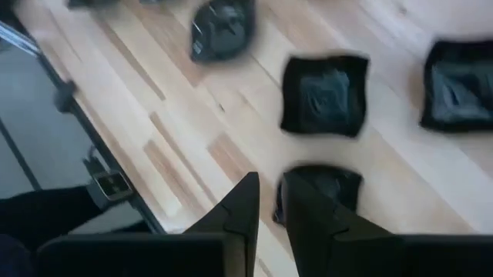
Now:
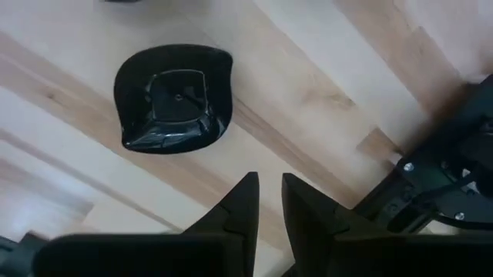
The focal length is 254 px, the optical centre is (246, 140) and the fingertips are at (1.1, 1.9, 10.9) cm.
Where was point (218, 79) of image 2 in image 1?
[348, 191]
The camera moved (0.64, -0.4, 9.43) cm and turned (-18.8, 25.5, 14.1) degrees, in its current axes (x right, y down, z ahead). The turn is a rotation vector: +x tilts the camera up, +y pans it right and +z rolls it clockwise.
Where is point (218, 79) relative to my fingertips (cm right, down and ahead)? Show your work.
Same point in image 1: (348, 191)
Lens distortion: small
With the camera's turn undone = (348, 191) rotated by (18.8, -25.5, -14.1) degrees = (229, 95)
Parallax in y = 95 − 79 = 16 px
Pixels from centre = 95 − 140 = -45 px
Depth = (focal length × move down − pixels from centre × move ahead) ÷ parallax = (254 × (-0.4) − (-45) × 9.43) ÷ 16 = (-101.6 − (-424.35)) ÷ 16 = 322.75 ÷ 16 = 20.2 cm
Right of the camera = (x − centre x) × depth ÷ focal length = (218 − 246) × 20.2 ÷ 254 = -2.2 cm
Down from the camera = (y − centre y) × depth ÷ focal length = (79 − 140) × 20.2 ÷ 254 = -4.9 cm
Offset = (right, down, depth) − fingertips = (-2.2, -4.9, 20.2) − (1.1, 1.9, 10.9) = (-3.3, -6.8, 9.3) cm
If I closed now, would that point be between the fingertips? no
